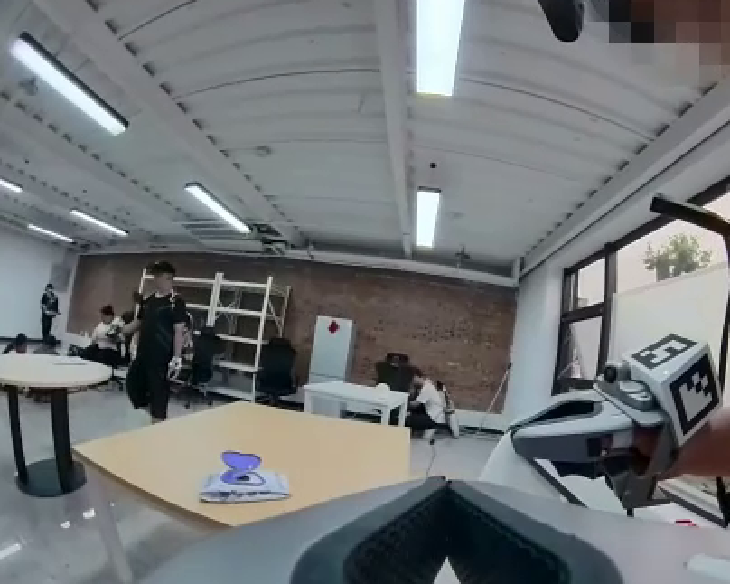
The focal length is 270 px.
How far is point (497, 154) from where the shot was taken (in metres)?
2.12

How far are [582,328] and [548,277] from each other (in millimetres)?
869

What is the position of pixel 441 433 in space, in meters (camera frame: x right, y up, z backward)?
(1.116, -2.176, -3.710)

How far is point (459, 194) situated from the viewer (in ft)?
9.36

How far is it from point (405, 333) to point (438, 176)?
2.62 meters

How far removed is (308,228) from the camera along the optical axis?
184.51 inches

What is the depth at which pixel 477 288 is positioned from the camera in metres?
4.42

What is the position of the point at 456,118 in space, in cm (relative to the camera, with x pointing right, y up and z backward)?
(61.3, 135.7, -190.5)

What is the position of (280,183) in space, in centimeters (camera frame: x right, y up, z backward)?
(-105.4, 133.4, -343.8)

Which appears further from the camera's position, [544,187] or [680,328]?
[544,187]

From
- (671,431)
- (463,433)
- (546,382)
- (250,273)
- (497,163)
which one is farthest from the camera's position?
(250,273)

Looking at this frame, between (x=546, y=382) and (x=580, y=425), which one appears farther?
(x=546, y=382)

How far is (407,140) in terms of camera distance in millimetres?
2259

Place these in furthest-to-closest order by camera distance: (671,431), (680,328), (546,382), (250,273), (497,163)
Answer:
(250,273)
(546,382)
(497,163)
(680,328)
(671,431)

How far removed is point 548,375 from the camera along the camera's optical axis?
2886 mm

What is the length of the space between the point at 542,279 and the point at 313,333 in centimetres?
379.6

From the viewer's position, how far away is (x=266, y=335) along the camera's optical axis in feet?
16.09

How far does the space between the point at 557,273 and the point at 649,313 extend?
168.2 cm

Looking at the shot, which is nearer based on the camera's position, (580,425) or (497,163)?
(580,425)

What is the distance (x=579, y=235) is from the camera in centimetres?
244.6

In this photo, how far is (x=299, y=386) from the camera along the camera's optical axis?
4.61m

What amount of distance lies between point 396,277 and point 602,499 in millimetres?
4195

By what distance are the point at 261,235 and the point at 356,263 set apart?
1705mm
